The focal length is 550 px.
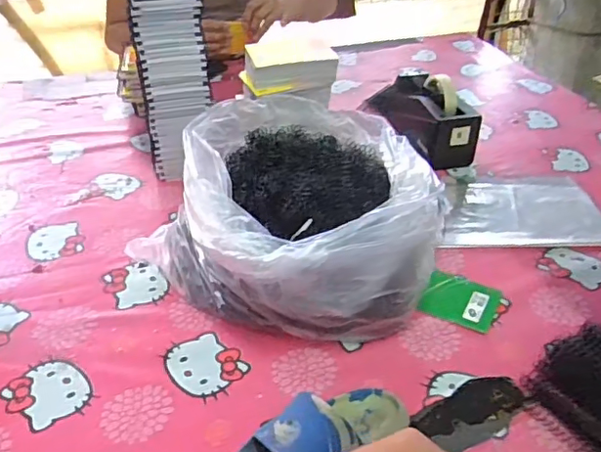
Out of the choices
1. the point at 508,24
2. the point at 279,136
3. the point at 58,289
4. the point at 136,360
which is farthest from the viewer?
the point at 508,24

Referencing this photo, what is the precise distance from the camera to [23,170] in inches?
34.98

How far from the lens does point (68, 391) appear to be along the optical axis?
55.7cm

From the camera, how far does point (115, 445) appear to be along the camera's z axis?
509 millimetres

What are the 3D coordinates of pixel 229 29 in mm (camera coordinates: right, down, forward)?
(-155, -424, 1191)

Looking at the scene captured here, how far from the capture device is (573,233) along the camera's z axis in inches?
30.26

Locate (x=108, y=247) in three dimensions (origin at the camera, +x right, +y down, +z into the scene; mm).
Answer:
(-257, 28, 741)

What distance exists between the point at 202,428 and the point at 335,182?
0.295m

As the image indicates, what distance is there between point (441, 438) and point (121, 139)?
0.748m

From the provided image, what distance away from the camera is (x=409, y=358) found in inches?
23.34

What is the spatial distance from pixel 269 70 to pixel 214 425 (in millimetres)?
557

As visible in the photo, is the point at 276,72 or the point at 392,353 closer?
the point at 392,353

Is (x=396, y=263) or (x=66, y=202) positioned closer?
(x=396, y=263)

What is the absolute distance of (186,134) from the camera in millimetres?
667

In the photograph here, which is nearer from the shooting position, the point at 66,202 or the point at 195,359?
the point at 195,359

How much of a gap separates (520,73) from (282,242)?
97.3 cm

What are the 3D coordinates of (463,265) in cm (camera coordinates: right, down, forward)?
(20.9, 5.1, 71.2)

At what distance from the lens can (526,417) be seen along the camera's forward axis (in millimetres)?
537

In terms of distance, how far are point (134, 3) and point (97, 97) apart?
43.6cm

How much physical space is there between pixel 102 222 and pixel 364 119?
39.6 centimetres

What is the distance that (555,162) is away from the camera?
92.9 cm

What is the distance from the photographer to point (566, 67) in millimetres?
2153

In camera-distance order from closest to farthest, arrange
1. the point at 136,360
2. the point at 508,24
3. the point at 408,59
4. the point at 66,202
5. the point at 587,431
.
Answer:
the point at 587,431, the point at 136,360, the point at 66,202, the point at 408,59, the point at 508,24
